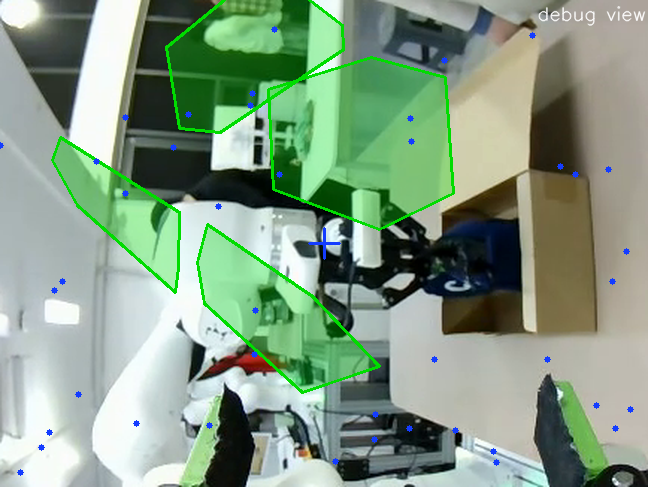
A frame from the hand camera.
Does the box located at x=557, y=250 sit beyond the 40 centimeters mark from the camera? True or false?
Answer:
True
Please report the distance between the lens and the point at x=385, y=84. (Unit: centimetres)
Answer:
It's roughly 408 centimeters from the lens.
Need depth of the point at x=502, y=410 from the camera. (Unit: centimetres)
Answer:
Looks like 74 centimeters.
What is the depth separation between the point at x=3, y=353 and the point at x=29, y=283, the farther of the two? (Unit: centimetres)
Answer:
That's about 61 centimeters.
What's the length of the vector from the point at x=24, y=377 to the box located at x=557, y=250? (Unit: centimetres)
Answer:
roughly 368 centimeters
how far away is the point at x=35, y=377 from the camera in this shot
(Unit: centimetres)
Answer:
354 centimeters, roughly.
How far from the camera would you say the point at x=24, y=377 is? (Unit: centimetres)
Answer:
Looks like 327 centimeters.
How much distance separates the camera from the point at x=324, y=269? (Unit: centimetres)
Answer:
Estimated at 57 centimeters.
